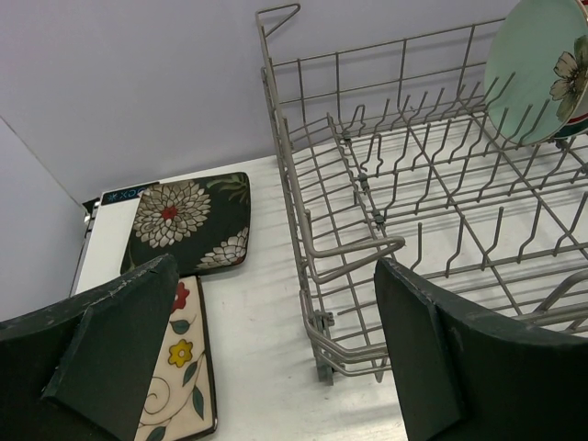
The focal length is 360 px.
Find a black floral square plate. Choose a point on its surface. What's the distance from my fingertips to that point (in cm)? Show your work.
Where the fingertips would meet: pixel (274, 264), depth: about 14.9 cm
Black floral square plate: pixel (195, 220), depth: about 58.5 cm
Ahead = object depth - fingertip depth = 58.5 - 14.9 = 43.6 cm
Right of the fingertips: about -14.3 cm
Down from the fingertips: about -2.2 cm
Straight-line distance = sqrt(ahead^2 + right^2 + down^2) = sqrt(43.6^2 + (-14.3)^2 + (-2.2)^2) = 45.9 cm
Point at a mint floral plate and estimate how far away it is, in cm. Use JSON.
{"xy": [539, 45], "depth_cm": 48.6}
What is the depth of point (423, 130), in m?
0.643
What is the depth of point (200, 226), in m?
0.576
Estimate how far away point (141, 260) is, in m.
0.544
